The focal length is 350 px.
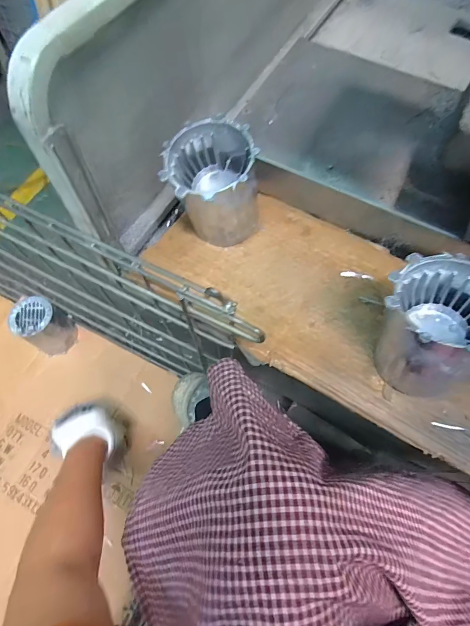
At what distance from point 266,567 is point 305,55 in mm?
616

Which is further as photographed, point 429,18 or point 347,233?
point 429,18

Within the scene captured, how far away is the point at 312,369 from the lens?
1.245ft

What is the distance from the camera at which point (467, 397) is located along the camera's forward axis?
1.220 ft

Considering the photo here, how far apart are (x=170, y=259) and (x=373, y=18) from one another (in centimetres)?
75.6

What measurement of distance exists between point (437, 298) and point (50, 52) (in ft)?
1.25

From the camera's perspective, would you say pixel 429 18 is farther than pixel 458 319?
Yes

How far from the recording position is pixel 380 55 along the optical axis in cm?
73.3

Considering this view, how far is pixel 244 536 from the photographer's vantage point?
0.26 m

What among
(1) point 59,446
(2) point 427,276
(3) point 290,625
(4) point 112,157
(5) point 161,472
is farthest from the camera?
(1) point 59,446

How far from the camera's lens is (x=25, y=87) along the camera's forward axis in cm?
24.7

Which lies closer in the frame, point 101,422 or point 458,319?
point 458,319

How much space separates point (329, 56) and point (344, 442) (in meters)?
0.90

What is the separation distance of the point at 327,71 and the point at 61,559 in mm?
655

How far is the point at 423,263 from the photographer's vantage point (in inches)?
12.49

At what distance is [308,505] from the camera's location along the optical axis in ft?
0.87

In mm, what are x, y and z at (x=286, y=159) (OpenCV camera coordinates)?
(64, -192, 443)

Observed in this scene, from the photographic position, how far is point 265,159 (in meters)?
0.44

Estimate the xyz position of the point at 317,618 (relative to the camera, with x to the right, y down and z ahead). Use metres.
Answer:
(0.057, 0.211, 0.244)

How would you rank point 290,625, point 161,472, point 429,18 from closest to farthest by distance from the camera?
point 290,625 < point 161,472 < point 429,18

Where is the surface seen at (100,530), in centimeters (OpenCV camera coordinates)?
(-15.4, 25.0, 40.5)

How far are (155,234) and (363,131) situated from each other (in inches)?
12.07

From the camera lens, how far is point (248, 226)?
1.429 ft
